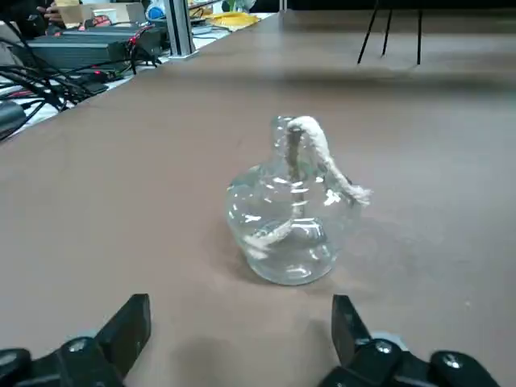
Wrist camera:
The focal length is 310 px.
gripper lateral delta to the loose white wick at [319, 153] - 0.037 m to the right
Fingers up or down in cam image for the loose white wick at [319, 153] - Up
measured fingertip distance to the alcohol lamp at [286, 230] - 0.042 m
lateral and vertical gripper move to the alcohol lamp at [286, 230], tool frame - 0.022 m to the right, then 0.032 m up
